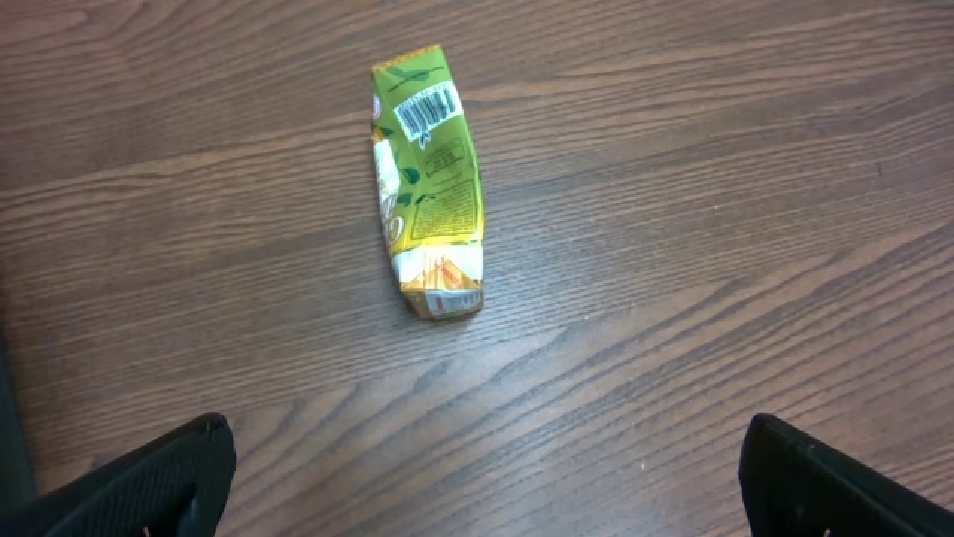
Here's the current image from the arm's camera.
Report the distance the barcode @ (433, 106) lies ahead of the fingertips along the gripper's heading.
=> ~0.179 m
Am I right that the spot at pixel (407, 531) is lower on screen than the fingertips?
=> Yes
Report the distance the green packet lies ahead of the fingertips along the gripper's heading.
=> ~0.168 m
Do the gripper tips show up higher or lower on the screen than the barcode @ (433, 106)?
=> Lower
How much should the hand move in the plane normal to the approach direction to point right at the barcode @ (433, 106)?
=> Left: 0.022 m, up: 0.039 m
